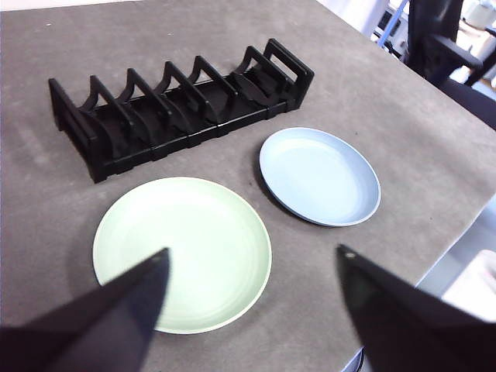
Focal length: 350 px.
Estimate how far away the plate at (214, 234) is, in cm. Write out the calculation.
Actual size ≈ 19.8 cm
Edge pixels: (119, 198), (250, 305)
Size in the image = √((250 - 119)² + (305 - 198)²) = 169 px
Distance from the camera = focal length · actual size / size in the image = 350 · 19.8 / 169 = 41.0 cm
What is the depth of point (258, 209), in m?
0.498
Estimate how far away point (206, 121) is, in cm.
55.2
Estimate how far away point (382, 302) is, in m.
0.096
